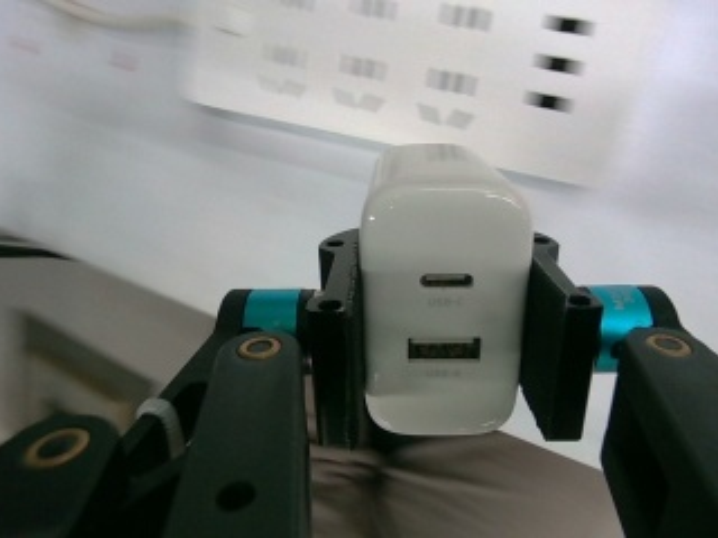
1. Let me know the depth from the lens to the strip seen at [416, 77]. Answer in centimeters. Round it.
21 cm
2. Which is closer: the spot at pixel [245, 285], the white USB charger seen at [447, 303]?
the white USB charger seen at [447, 303]
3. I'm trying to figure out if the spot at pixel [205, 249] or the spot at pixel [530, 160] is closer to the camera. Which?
the spot at pixel [530, 160]
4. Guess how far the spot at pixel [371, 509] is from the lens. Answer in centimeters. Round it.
49 cm
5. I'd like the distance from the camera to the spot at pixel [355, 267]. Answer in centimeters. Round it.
10 cm
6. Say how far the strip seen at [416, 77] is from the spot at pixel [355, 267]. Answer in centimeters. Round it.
14 cm
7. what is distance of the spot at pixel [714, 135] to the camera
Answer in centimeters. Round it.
19 cm
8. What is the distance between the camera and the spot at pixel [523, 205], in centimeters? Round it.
9 cm
